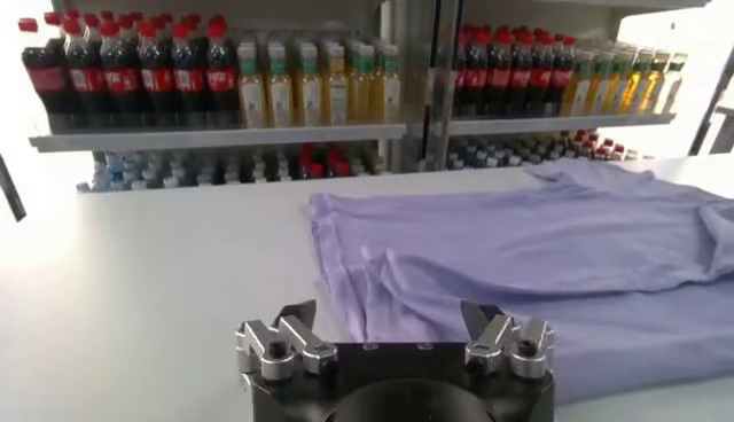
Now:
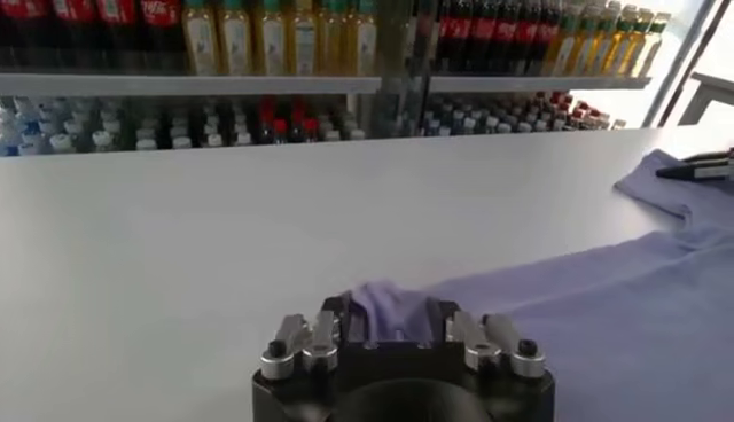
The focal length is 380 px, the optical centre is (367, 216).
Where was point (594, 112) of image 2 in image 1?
[620, 149]
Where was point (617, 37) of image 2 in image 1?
[635, 77]
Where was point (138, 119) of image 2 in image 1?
[198, 167]
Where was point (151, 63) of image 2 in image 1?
[212, 120]
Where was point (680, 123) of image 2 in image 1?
[711, 152]
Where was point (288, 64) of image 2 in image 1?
[324, 116]
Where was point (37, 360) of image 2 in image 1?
[138, 311]
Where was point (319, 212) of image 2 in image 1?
[335, 225]
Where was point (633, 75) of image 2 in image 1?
[656, 111]
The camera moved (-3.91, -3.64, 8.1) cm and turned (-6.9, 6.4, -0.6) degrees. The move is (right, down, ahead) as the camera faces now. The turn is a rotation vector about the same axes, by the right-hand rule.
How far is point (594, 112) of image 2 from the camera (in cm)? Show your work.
Match in image 1: (620, 149)
Lens distortion: small
Without the rotation = (620, 149) rotated by (6.9, -6.4, 0.6) degrees = (569, 109)
Shift in x = 569 − 594 = -25 px
Pixels from centre = 569 − 367 = 202 px
Depth = (focal length × move right − pixels from centre × move ahead) ÷ shift = (380 × (-3.91) − 202 × 8.1) ÷ (-25) = (-1485.8 − 1636.2) ÷ (-25) = -3122 ÷ (-25) = 124.9 cm
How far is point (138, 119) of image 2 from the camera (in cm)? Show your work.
Match in image 1: (198, 167)
Lens distortion: small
Without the rotation = (198, 167) rotated by (6.9, -6.4, 0.6) degrees = (140, 113)
Shift in y = 113 − 119 = -6 px, too small to triangulate
Depth ≈ 92.9 cm
